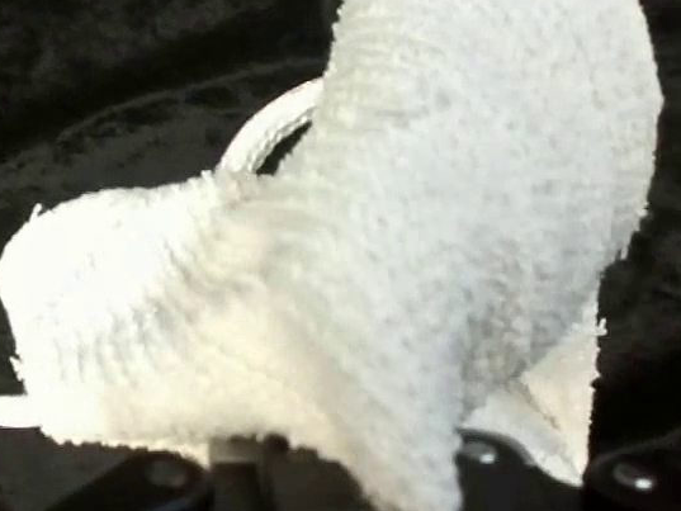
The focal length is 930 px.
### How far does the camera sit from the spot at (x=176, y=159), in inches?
14 inches

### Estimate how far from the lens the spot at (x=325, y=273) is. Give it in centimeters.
14 centimeters

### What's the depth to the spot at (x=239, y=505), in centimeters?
12 centimeters

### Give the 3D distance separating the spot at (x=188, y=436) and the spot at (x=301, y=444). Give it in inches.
1 inch

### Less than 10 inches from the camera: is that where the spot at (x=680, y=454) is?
no

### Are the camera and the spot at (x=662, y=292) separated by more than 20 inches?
no

